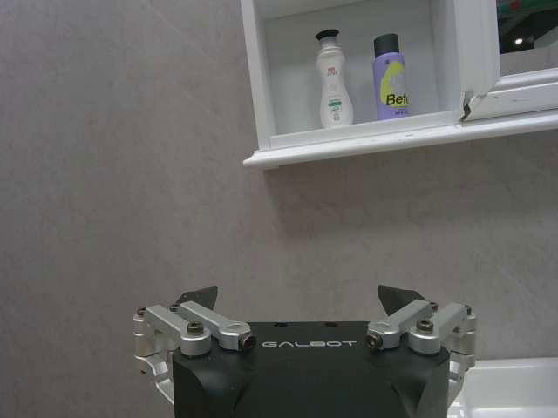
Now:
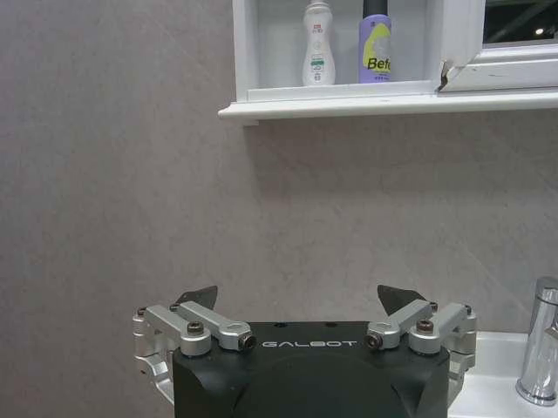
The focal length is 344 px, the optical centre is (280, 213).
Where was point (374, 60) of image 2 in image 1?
[392, 96]
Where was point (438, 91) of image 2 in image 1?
[461, 120]
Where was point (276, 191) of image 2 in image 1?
[302, 231]
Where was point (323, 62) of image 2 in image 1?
[340, 102]
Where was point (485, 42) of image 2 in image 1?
[502, 69]
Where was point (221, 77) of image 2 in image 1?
[236, 124]
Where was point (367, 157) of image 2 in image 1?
[391, 189]
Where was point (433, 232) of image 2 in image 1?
[468, 258]
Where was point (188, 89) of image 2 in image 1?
[205, 139]
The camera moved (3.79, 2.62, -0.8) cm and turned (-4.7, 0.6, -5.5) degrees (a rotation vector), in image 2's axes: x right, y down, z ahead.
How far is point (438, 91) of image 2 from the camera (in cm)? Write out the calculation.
In image 1: (461, 120)
Lens distortion: small
Without the rotation = (461, 120) rotated by (4.7, -0.6, 5.5) degrees = (470, 108)
Shift in x = 470 − 438 = 32 px
Pixels from centre = 470 − 280 = 190 px
Depth = (focal length × move right − pixels from centre × move ahead) / shift = (344 × 3.79 − 190 × (-0.8)) / 32 = (1303.76 − (-152)) / 32 = 1455.76 / 32 = 45.5 cm
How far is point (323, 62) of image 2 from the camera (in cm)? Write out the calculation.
In image 1: (340, 102)
Lens distortion: small
Without the rotation = (340, 102) rotated by (4.7, -0.6, 5.5) degrees = (350, 77)
Shift in x = 350 − 323 = 27 px
Pixels from centre = 350 − 280 = 70 px
Depth = (focal length × move right − pixels from centre × move ahead) / shift = (344 × 3.79 − 70 × (-0.8)) / 27 = (1303.76 − (-56)) / 27 = 1359.76 / 27 = 50.4 cm
